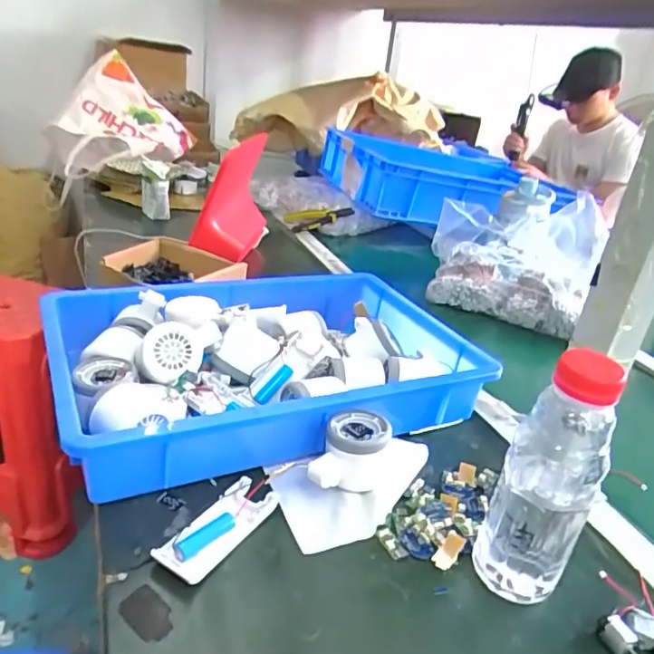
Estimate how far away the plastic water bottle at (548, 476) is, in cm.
39.1
